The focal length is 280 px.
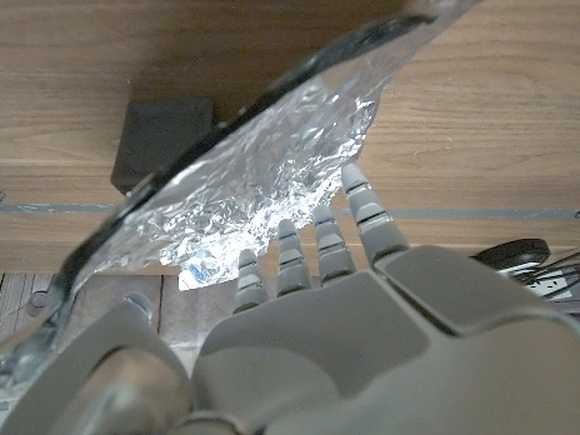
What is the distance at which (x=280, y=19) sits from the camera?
5.29 inches

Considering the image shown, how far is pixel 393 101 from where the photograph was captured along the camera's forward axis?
0.188 metres

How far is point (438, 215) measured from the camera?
34.5 centimetres

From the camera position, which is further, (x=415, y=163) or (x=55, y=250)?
(x=55, y=250)

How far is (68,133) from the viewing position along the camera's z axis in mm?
179

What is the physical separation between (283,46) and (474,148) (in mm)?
177

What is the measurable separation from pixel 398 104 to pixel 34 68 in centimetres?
21.5

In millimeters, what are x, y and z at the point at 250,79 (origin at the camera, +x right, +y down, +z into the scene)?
(-24, -73, 160)

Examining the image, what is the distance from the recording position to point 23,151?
19.0 centimetres

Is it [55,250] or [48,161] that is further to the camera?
[55,250]

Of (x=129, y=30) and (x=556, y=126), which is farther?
(x=556, y=126)

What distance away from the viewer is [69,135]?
181mm

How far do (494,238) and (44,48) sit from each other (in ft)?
1.635

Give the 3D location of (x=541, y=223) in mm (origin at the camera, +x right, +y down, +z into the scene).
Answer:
(297, 7, 377)

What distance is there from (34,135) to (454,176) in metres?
0.343

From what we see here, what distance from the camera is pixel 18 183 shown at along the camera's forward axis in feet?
0.728

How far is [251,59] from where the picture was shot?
15.0 centimetres
